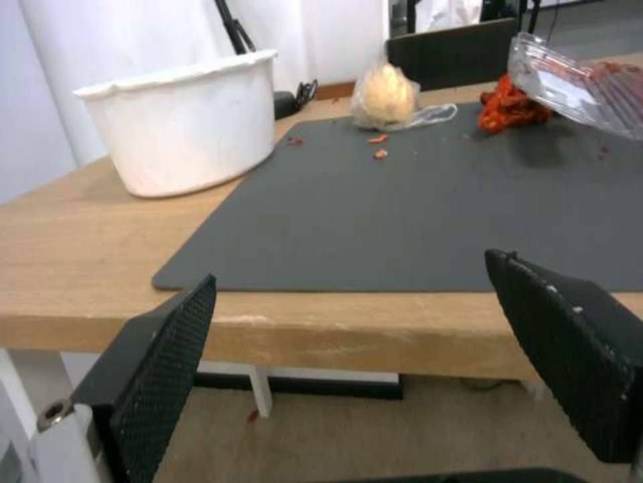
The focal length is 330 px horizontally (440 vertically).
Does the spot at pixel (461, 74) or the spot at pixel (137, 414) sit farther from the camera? the spot at pixel (461, 74)
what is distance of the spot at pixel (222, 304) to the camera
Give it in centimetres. roughly 19.2cm
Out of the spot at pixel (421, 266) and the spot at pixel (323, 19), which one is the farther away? the spot at pixel (323, 19)
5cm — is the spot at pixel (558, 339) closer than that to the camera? no
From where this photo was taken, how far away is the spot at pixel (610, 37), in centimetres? roughly 226.2cm
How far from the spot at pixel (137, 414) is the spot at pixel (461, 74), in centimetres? roughly 68.5cm
